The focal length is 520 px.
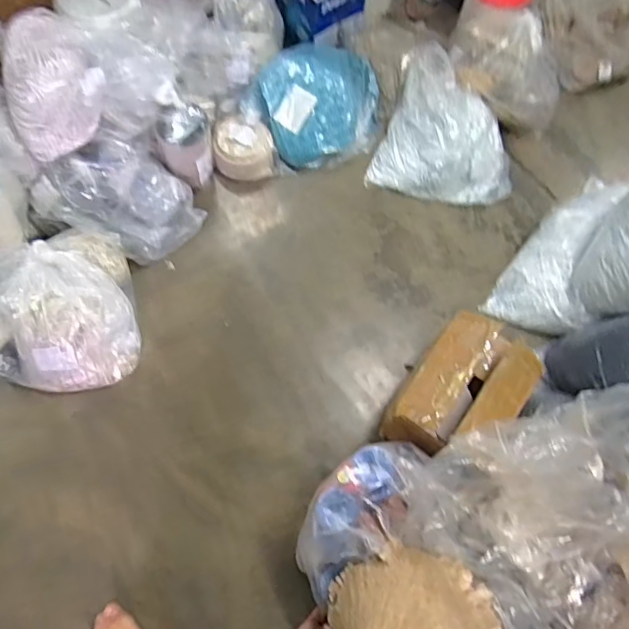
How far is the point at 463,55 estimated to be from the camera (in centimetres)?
172.7

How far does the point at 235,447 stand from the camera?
4.384 ft

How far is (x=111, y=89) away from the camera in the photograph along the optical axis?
132.5 cm

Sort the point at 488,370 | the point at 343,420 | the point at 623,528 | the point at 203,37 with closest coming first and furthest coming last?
the point at 623,528 < the point at 488,370 < the point at 343,420 < the point at 203,37

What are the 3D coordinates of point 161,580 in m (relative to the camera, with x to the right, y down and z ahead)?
(-0.363, 0.632, 1.185)

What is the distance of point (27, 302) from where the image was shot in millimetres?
1216

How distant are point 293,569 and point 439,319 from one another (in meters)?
0.78

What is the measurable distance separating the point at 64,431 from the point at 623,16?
6.756 ft

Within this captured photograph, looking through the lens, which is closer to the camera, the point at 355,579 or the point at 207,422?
the point at 355,579

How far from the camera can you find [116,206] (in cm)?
144.4

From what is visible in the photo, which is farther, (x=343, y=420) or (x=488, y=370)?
(x=343, y=420)

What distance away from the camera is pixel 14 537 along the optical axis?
121.3 centimetres

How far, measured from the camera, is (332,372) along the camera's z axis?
4.726 ft

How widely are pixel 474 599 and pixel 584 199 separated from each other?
42.94 inches

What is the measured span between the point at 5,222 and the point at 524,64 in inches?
61.40

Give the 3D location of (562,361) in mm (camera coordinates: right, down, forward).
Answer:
(647, 126, 1420)

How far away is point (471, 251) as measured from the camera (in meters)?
1.61

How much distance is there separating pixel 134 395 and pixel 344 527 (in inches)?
25.47

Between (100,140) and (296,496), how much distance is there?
1097 mm

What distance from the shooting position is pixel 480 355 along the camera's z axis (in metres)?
1.21

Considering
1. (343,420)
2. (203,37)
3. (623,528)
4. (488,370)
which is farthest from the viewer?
(203,37)

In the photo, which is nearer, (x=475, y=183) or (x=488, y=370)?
(x=488, y=370)

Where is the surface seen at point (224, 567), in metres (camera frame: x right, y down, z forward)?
(-0.219, 0.610, 1.218)
